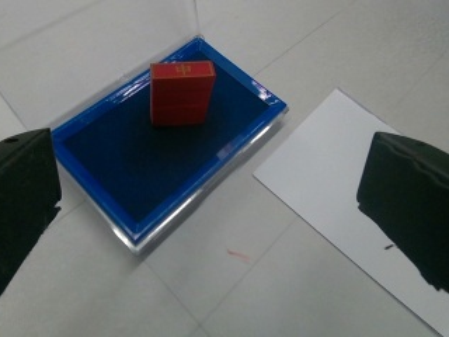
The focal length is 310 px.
> Find the true width of the red block. Roughly is fine.
about 32 mm
> What distance separates the blue tray at [122, 164] from the red block at [183, 91]? Roughly is fine.
about 53 mm
